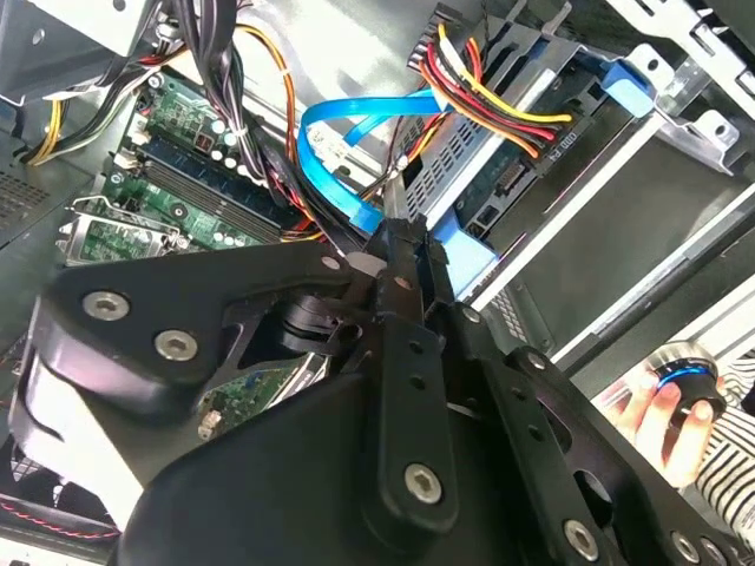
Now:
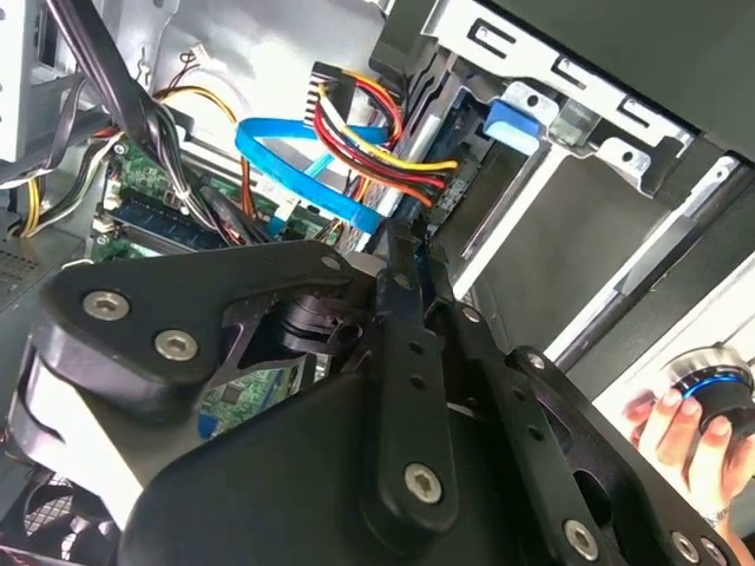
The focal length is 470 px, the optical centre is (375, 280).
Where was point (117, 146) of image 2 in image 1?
[152, 78]
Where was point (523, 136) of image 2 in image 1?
[640, 95]
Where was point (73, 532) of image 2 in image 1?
[60, 484]
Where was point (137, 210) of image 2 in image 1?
[166, 149]
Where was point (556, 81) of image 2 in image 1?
[690, 45]
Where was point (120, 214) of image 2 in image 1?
[150, 149]
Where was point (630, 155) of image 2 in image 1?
[723, 128]
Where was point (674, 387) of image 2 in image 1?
[650, 376]
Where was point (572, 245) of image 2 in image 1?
[613, 223]
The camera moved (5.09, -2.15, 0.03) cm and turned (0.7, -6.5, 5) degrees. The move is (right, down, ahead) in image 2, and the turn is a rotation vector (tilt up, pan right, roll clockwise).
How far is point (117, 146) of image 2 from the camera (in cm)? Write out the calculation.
In image 1: (152, 78)
Lens distortion: small
With the camera's turn undone = (152, 78) rotated by (-0.7, 6.5, -5) degrees = (200, 111)
Shift in x = 200 - 117 = 83 px
Pixels from centre = 200 - 375 = -175 px
Depth = (focal length * move right - pixels from centre * move ahead) / shift = (470 * 5.09 - (-175) * 0.03) / 83 = (2392.3 - (-5.25)) / 83 = 2397.55 / 83 = 28.9 cm
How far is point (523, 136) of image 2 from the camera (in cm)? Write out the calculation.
In image 1: (640, 95)
Lens distortion: small
With the camera's turn undone = (640, 95) rotated by (-0.7, 6.5, -5) degrees = (695, 62)
Shift in x = 695 - 523 = 172 px
Pixels from centre = 695 - 375 = 320 px
Depth = (focal length * move right - pixels from centre * move ahead) / shift = (470 * 5.09 - 320 * 0.03) / 172 = (2392.3 - 9.6) / 172 = 2382.7 / 172 = 13.9 cm
